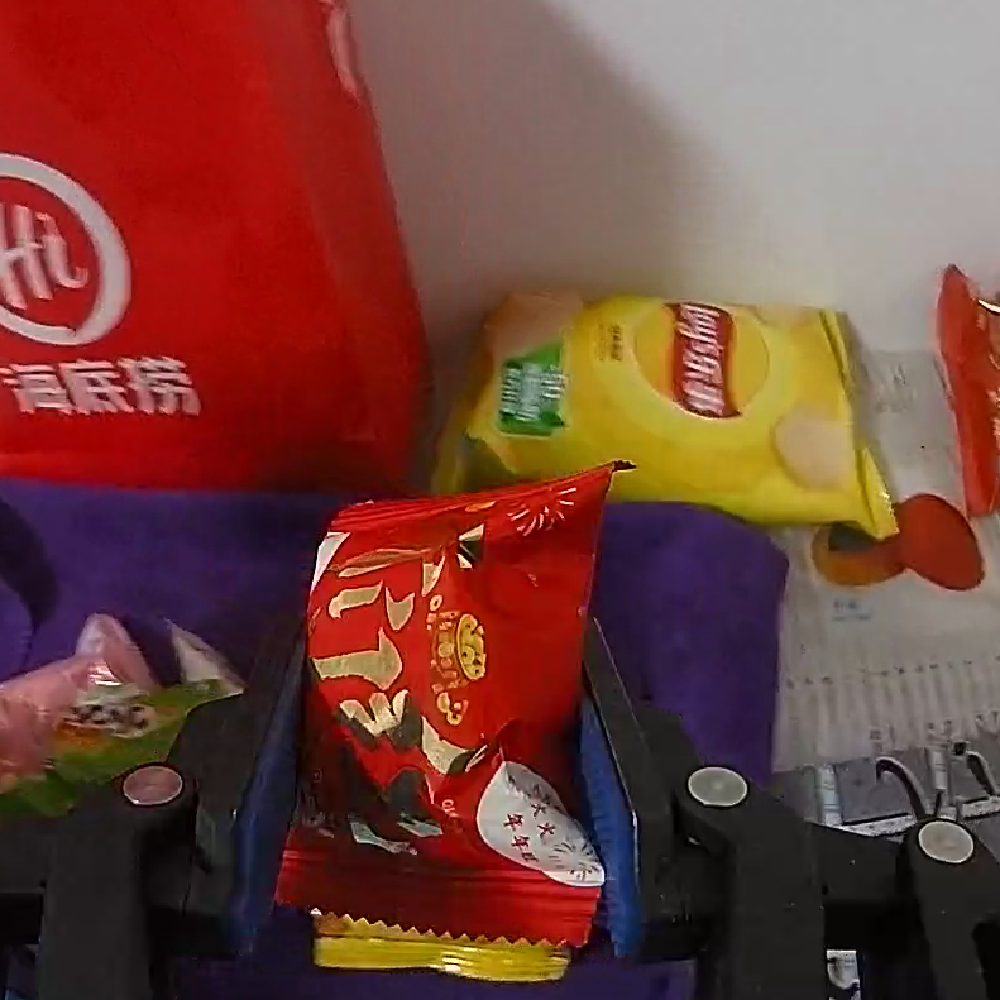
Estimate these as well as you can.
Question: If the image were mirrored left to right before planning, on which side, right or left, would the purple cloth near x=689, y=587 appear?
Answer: left

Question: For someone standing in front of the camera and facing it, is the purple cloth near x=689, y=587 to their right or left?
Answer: left

